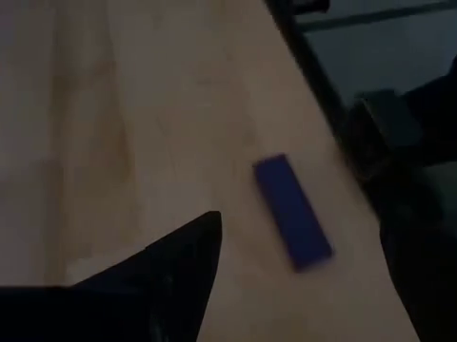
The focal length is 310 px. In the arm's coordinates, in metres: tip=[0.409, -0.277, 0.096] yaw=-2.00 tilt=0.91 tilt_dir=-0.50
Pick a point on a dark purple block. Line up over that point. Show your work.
Dark purple block: pixel (308, 250)
Going straight down, the gripper lands at: (280, 283)
Offset right in the picture ≈ 0.017 m
Offset up in the picture ≈ 0.016 m
Picture right, in the arm's axes = (cos(yaw), sin(yaw)) = (cos(-2.00), sin(-2.00)) = (-0.416, -0.909)
Picture up, in the arm's axes = (-sin(yaw), cos(yaw)) = (0.909, -0.416)
Move = offset right * picture right + offset up * picture up = 0.017 * (-0.416, -0.909) + 0.016 * (0.909, -0.416) = (0.007, -0.022) m
Target = tip + move = (0.409, -0.277) + (0.007, -0.022) = (0.416, -0.299) m
Distance to move = sqrt(0.007^2 + (-0.022)^2) = 0.023 m
Already lined up (within 0.02 m)? 0.023 >= 0.02, so no
